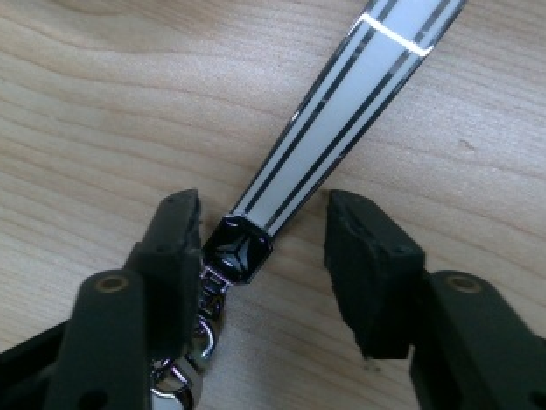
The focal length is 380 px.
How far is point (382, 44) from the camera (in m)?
0.08
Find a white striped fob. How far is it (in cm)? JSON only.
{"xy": [405, 20], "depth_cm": 8.0}
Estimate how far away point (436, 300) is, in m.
0.06
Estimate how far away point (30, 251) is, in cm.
12.2
